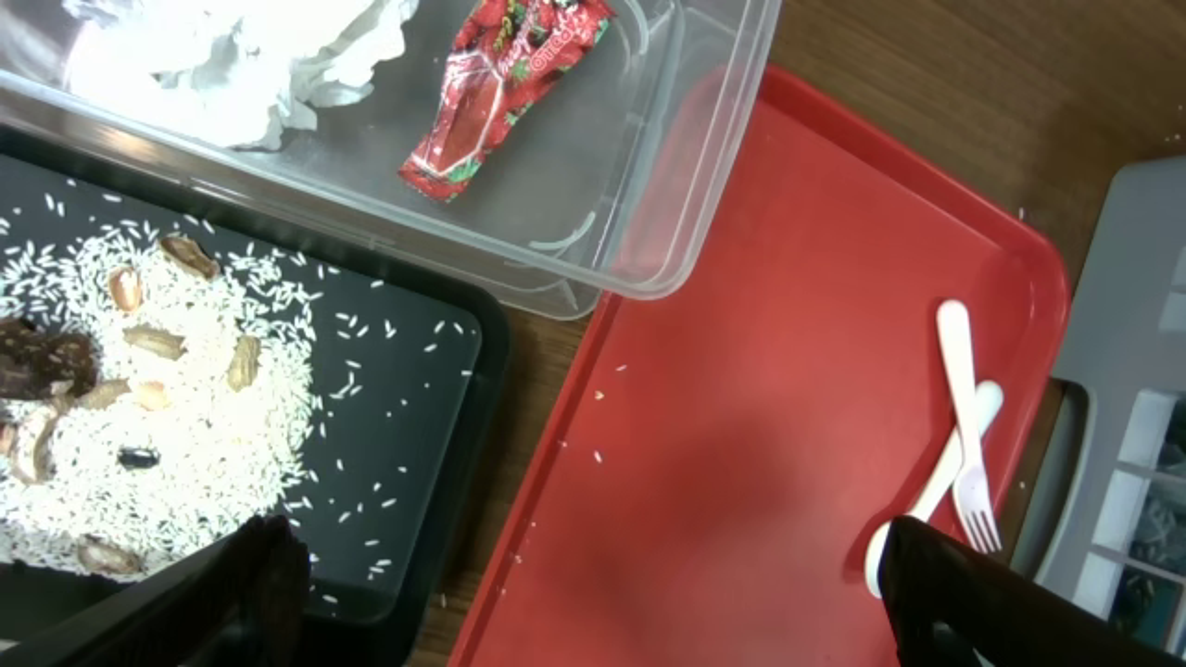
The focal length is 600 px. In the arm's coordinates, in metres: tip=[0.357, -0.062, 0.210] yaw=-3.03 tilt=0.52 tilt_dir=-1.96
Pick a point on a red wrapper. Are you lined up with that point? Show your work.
Red wrapper: pixel (525, 37)
Where the gripper would land: (480, 399)
Gap right in the picture: about 0.019 m
Gap up in the picture: about 0.176 m
Picture right, in the arm's axes = (cos(yaw), sin(yaw)) = (cos(-3.03), sin(-3.03)) = (-0.994, -0.111)
Picture up, in the arm's axes = (-sin(yaw), cos(yaw)) = (0.111, -0.994)
Move = gap right * picture right + gap up * picture up = 0.019 * (-0.994, -0.111) + 0.176 * (0.111, -0.994) = (0.001, -0.177) m
Target = tip + move = (0.357, -0.062) + (0.001, -0.177) = (0.358, -0.239) m
Length of the move = sqrt(0.001^2 + (-0.177)^2) = 0.177 m
Lined up (within 0.02 m)? 0.177 >= 0.02, so no
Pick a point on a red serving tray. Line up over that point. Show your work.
Red serving tray: pixel (751, 423)
Where the gripper would land: (480, 399)
Gap right in the picture: about 0.155 m
Gap up in the picture: about -0.017 m
Picture right, in the arm's axes = (cos(yaw), sin(yaw)) = (cos(-3.03), sin(-3.03)) = (-0.994, -0.111)
Picture up, in the arm's axes = (-sin(yaw), cos(yaw)) = (0.111, -0.994)
Move = gap right * picture right + gap up * picture up = 0.155 * (-0.994, -0.111) + (-0.017) * (0.111, -0.994) = (-0.156, 0.000) m
Target = tip + move = (0.357, -0.062) + (-0.156, 0.000) = (0.201, -0.062) m
Length of the move = sqrt((-0.156)^2 + 0.000^2) = 0.156 m
Lined up already (within 0.02 m)? 0.156 >= 0.02, so no
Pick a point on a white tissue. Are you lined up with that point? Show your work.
White tissue: pixel (212, 67)
Where the gripper would land: (480, 399)
Gap right in the picture: about -0.115 m
Gap up in the picture: about 0.144 m
Picture right, in the arm's axes = (cos(yaw), sin(yaw)) = (cos(-3.03), sin(-3.03)) = (-0.994, -0.111)
Picture up, in the arm's axes = (-sin(yaw), cos(yaw)) = (0.111, -0.994)
Move = gap right * picture right + gap up * picture up = -0.115 * (-0.994, -0.111) + 0.144 * (0.111, -0.994) = (0.130, -0.130) m
Target = tip + move = (0.357, -0.062) + (0.130, -0.130) = (0.487, -0.192) m
Length of the move = sqrt(0.130^2 + (-0.130)^2) = 0.184 m
Lined up (within 0.02 m)? 0.184 >= 0.02, so no
